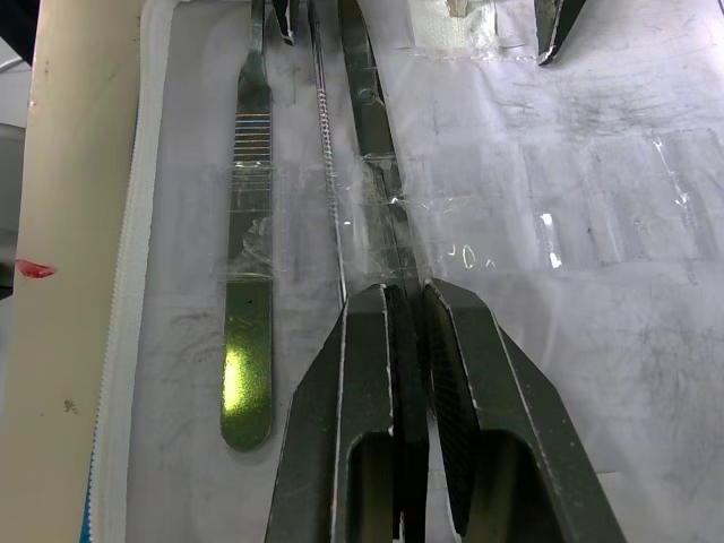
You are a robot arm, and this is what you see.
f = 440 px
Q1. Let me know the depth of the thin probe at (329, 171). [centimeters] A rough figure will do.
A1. approx. 11 centimeters

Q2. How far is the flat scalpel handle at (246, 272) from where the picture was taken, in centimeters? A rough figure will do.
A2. approx. 11 centimeters

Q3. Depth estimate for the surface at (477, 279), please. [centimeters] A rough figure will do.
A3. approx. 11 centimeters

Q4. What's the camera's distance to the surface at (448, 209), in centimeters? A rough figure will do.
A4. approx. 11 centimeters

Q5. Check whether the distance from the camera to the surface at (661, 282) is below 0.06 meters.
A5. no

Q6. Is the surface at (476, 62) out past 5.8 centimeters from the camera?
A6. yes

